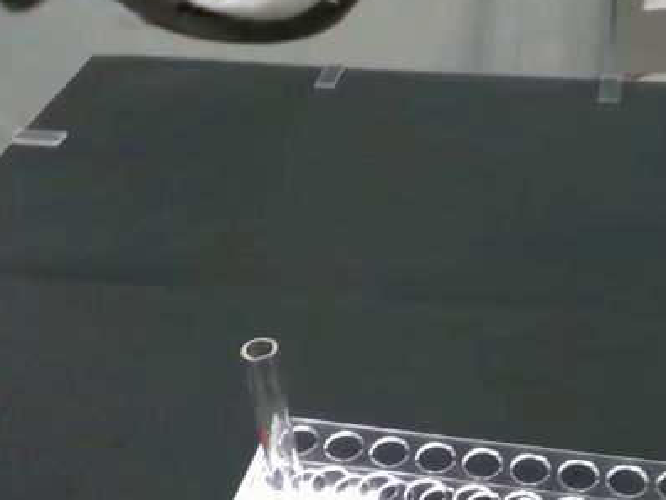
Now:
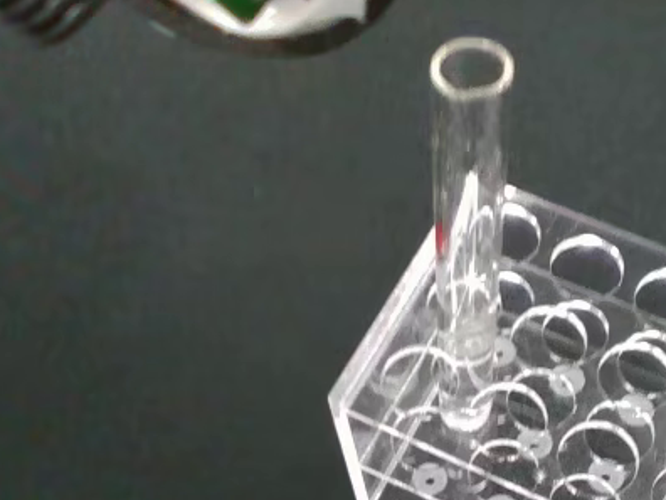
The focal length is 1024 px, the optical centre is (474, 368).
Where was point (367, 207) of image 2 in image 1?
[224, 465]
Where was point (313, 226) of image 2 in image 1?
[193, 482]
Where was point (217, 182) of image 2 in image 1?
[129, 471]
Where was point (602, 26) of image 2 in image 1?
[348, 342]
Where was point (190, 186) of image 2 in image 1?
[112, 477]
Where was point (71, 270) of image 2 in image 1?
out of view
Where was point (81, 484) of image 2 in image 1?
out of view
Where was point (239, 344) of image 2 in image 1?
out of view
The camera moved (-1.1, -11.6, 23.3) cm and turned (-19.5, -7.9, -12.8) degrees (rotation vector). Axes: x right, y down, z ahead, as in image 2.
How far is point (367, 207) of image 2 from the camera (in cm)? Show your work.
In image 1: (224, 465)
Lens distortion: small
With the camera's turn undone = (224, 465) rotated by (19.5, 7.9, 12.8) degrees = (388, 72)
Disparity in y = 72 - 207 = -135 px
Pixels from centre = 72 - 368 = -296 px
Depth = (focal length * move down - pixels from centre * move ahead) / disparity = (1024 * (-11.6) - (-296) * 23.3) / (-135) = (-11878.4 - (-6896.8)) / (-135) = -4981.6 / (-135) = 36.9 cm
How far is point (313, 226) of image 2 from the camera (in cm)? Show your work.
In image 1: (193, 482)
Lens distortion: small
With the camera's turn undone = (193, 482) rotated by (19.5, 7.9, 12.8) degrees = (356, 83)
Disparity in y = 83 - 226 = -143 px
Pixels from centre = 83 - 368 = -285 px
Depth = (focal length * move down - pixels from centre * move ahead) / disparity = (1024 * (-11.6) - (-285) * 23.3) / (-143) = (-11878.4 - (-6640.5)) / (-143) = -5237.9 / (-143) = 36.6 cm
